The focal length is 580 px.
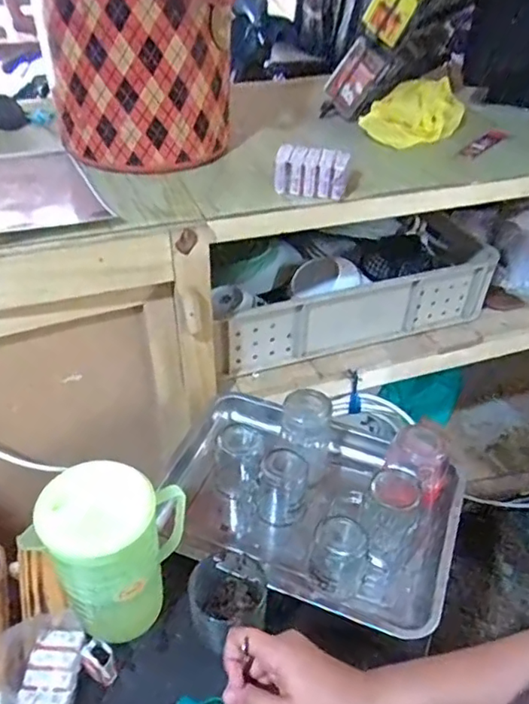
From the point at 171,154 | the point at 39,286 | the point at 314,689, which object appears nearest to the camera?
the point at 314,689

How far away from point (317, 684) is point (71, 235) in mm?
586

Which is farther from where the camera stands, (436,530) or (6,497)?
(6,497)

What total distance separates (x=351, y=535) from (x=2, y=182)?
71.2 cm

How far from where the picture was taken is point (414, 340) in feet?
3.722

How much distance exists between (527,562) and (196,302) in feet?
3.938

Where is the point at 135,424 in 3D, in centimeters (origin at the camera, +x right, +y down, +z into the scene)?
(-21.7, 12.3, 97.4)

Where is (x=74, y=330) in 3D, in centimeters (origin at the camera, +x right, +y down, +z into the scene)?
(-28.0, -3.1, 86.2)

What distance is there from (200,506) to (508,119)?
36.11 inches

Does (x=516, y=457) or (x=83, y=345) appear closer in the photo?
(x=83, y=345)

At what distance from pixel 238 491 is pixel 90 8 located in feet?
2.121

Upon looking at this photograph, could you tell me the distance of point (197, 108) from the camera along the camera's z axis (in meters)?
0.869

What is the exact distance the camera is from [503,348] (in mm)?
1171

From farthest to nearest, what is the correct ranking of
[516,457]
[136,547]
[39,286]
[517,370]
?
[517,370], [516,457], [39,286], [136,547]

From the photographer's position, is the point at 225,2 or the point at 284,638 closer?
the point at 284,638

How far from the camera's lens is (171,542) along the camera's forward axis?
2.100ft

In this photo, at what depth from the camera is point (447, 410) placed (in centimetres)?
181.1

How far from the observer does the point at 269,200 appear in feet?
2.741

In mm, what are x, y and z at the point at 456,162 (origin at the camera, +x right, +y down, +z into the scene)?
(325, -318, 1013)

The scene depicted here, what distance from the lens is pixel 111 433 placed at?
97.6 cm

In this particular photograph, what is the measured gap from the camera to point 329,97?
1.076 metres

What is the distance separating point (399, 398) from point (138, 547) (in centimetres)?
129.0

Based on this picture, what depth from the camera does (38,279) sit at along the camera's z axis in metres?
0.752
